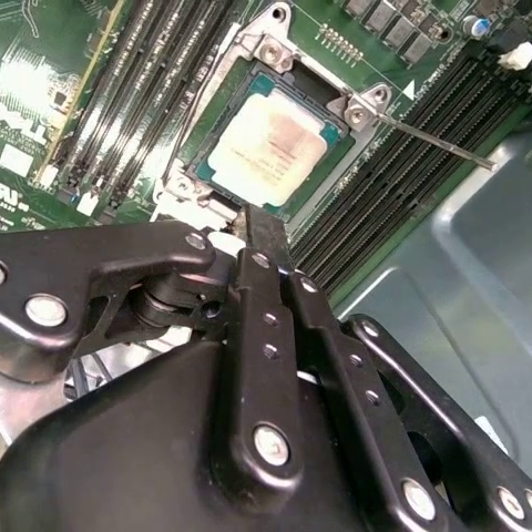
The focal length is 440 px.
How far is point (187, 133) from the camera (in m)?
0.197
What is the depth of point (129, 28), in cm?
17.0
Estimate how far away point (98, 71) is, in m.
0.166
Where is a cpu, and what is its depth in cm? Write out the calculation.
Pixel: (282, 147)
Edge pixels: (236, 194), (300, 106)
Size in the image = √((300 - 236)² + (194 - 106)²) = 109 px
Real size ≈ 4.8 cm
Depth = focal length × real size / size in the image = 440 × 4.8 / 109 = 19.4 cm
